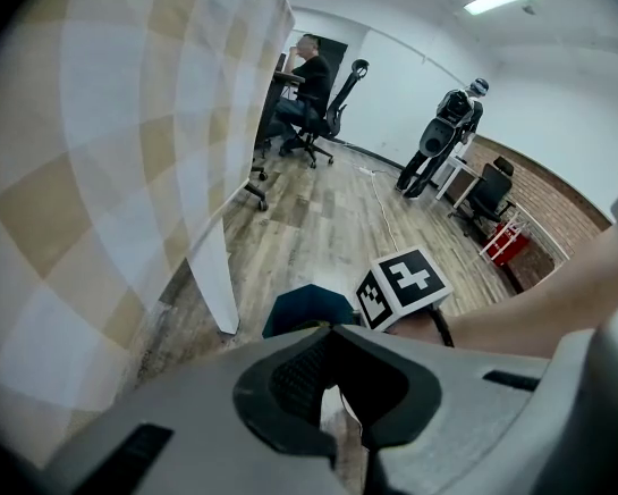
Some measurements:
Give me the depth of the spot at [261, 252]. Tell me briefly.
Depth: 0.81m.
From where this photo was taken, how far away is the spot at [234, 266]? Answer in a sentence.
That's 0.72m.
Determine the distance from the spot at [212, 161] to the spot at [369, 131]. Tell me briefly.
3.40m or so.
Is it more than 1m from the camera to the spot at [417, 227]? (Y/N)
Y
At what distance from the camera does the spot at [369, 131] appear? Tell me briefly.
Approximately 2.61m.
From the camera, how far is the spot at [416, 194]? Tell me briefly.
Looks like 1.91m.
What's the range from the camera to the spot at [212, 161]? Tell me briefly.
0.15m, roughly.
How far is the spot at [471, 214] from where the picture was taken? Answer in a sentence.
It's roughly 1.95m from the lens.
